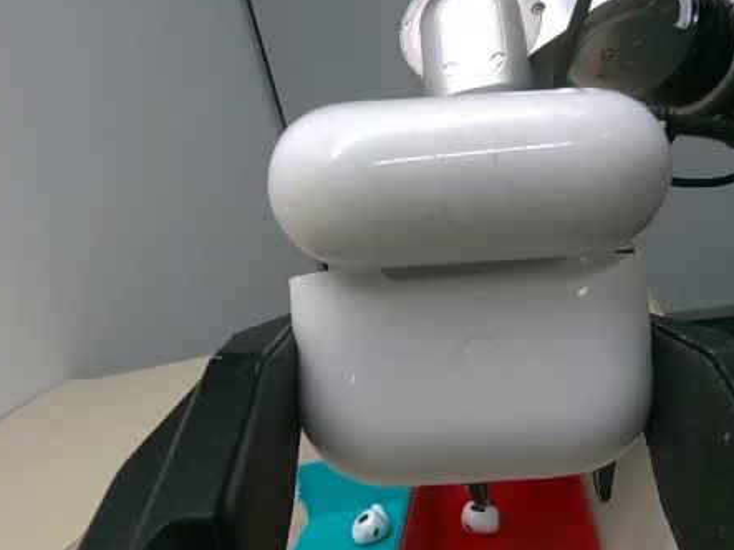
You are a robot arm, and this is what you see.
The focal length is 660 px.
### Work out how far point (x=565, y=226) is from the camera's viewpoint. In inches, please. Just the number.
3.1

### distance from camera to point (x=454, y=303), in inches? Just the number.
3.4

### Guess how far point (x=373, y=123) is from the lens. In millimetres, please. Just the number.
76

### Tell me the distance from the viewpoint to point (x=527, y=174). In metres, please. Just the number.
0.075

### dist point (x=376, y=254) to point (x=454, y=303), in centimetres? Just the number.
1.3

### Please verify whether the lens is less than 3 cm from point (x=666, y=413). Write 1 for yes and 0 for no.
0

